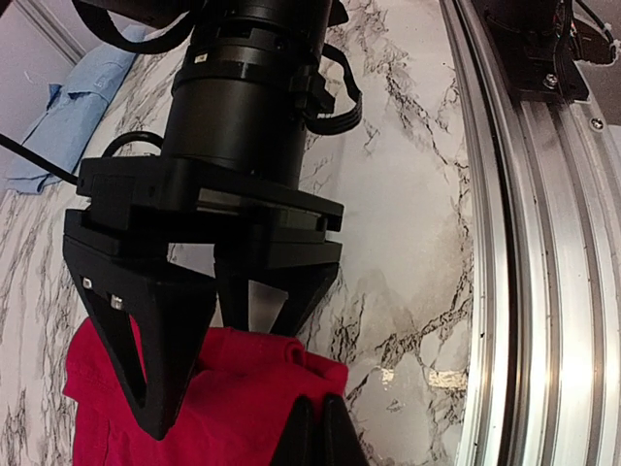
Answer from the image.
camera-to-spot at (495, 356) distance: 0.142m
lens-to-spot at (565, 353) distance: 0.130m
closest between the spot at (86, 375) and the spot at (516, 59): the spot at (86, 375)
